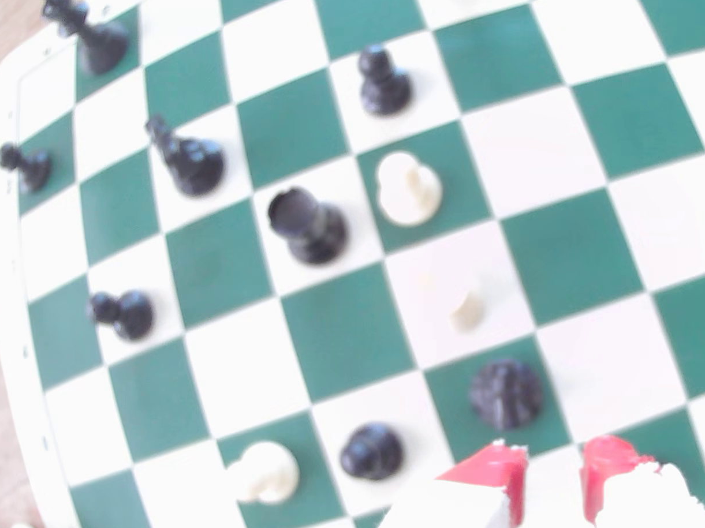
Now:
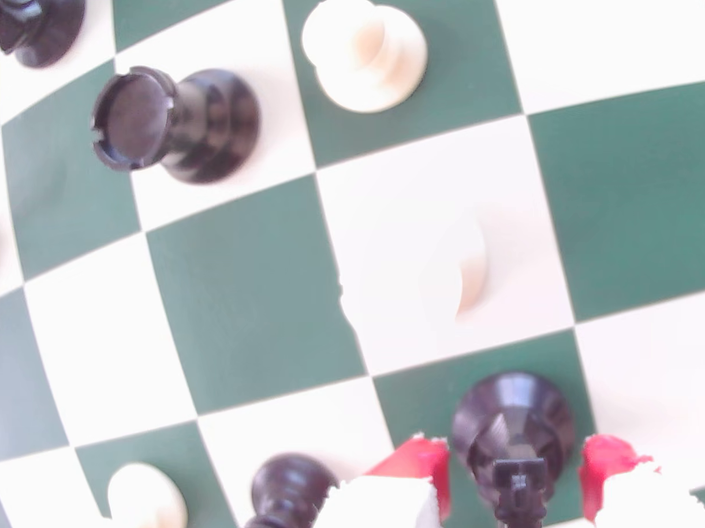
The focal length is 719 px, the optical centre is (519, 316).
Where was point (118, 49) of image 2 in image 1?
[254, 189]
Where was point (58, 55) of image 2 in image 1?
[206, 191]
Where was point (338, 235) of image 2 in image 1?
[399, 291]
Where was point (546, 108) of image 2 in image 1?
[507, 215]
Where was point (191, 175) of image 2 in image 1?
[308, 263]
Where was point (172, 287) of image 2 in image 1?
[297, 327]
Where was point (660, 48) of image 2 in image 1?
[567, 173]
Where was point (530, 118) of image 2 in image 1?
[500, 222]
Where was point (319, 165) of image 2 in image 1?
[386, 255]
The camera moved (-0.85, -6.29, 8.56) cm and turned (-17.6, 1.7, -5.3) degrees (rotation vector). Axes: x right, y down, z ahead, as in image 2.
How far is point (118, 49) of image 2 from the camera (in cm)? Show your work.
In image 1: (254, 189)
Lens distortion: too large to triangulate
Depth ≈ 11.0 cm
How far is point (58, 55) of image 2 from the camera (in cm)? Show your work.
In image 1: (206, 191)
Lens distortion: too large to triangulate
Depth ≈ 10.7 cm
